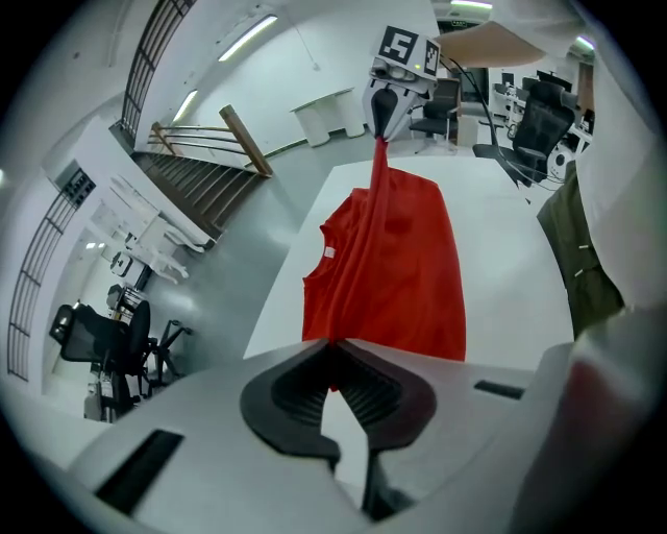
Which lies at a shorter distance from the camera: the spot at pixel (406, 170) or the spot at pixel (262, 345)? spot at pixel (262, 345)
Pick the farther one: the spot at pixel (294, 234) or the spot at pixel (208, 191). spot at pixel (208, 191)
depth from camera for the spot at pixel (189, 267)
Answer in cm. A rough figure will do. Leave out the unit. 171
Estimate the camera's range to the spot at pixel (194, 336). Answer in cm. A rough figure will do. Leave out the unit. 105
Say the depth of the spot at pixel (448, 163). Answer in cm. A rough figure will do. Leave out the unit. 37
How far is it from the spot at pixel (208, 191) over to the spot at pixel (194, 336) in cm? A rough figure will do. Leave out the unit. 213
